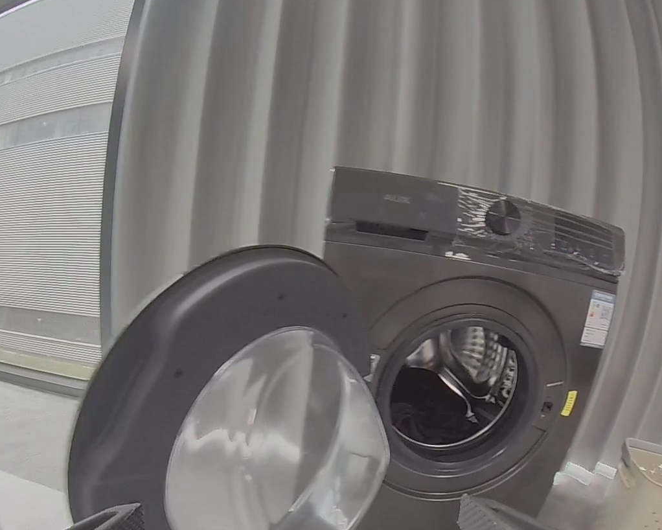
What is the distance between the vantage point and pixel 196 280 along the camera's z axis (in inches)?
10.49

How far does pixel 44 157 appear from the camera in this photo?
114.4 centimetres

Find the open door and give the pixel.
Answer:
(229,426)

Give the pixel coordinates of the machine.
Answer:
(462, 373)

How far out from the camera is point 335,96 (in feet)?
3.109

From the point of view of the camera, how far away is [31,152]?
1147 mm

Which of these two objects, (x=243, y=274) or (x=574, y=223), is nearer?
(x=243, y=274)

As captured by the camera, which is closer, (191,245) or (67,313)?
(191,245)

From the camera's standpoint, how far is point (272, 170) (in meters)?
0.967

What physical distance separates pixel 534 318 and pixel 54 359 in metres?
1.821

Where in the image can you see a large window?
(9, 140)

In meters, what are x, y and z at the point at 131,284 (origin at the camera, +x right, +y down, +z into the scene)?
(-0.639, 0.043, 0.973)

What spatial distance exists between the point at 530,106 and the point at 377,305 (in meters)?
0.897

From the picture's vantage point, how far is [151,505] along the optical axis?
0.705ft

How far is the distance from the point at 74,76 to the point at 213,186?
0.945 m

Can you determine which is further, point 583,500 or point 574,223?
point 583,500

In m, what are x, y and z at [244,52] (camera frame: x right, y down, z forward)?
(-0.243, -0.657, 0.948)

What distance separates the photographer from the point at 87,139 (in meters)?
1.120

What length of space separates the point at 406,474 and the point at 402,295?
362 mm

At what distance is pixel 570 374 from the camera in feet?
1.871
